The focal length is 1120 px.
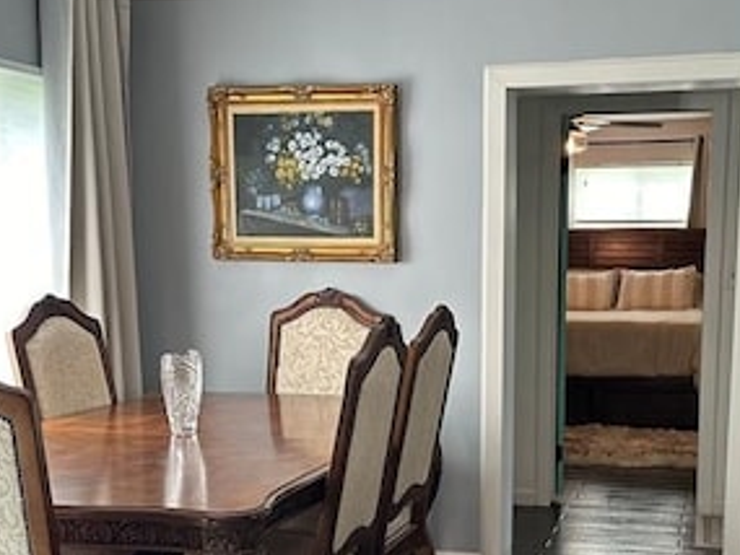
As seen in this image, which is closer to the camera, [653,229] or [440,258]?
[440,258]

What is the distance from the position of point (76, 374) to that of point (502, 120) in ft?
5.97

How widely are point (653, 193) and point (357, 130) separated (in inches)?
234

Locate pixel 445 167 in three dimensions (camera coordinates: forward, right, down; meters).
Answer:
(4.40, 0.30, -0.42)

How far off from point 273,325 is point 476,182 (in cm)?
96

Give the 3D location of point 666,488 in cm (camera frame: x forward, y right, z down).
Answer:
(587, 160, 114)

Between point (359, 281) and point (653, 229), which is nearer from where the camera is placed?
point (359, 281)

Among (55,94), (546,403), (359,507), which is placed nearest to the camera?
(359,507)

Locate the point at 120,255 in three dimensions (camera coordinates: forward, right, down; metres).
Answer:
(4.50, -0.97, -0.08)

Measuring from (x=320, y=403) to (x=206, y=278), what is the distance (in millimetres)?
1036

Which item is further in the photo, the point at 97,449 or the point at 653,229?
the point at 653,229

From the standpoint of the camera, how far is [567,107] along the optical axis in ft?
17.8

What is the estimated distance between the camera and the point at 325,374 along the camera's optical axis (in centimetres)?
428

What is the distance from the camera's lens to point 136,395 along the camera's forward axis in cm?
450

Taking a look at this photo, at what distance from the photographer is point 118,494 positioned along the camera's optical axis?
2.51 metres

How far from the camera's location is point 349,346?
429cm

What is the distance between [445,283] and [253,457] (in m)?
1.67

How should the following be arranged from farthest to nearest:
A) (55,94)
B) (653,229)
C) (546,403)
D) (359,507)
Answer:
(653,229)
(546,403)
(55,94)
(359,507)

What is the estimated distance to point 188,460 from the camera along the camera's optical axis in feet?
9.49

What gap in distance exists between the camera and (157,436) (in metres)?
3.29

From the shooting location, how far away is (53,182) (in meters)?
4.29

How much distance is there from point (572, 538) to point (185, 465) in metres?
2.58

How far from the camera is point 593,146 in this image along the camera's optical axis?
9975 millimetres
